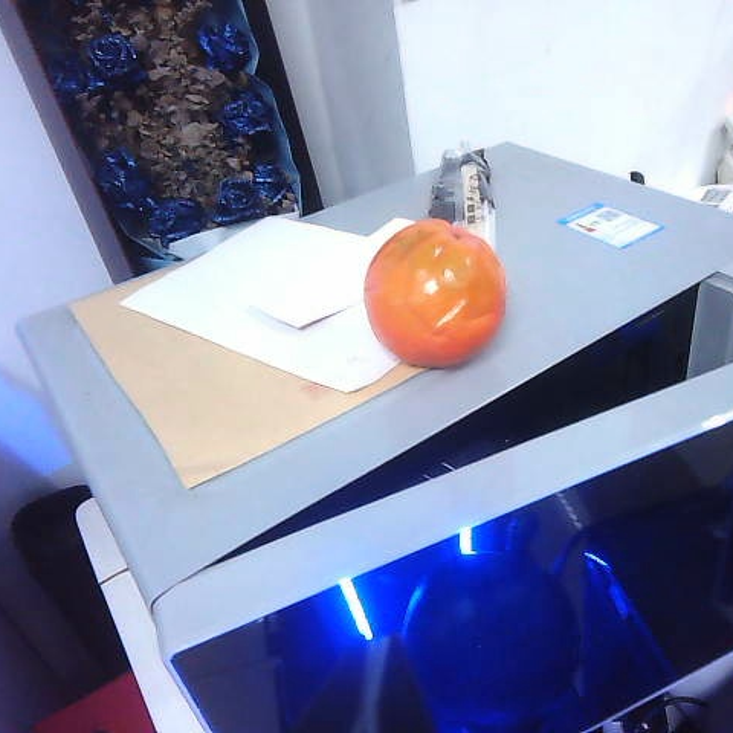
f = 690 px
> Would the hand remain short of the small shiny orange following a 0.3 m forward move along its axis?
no
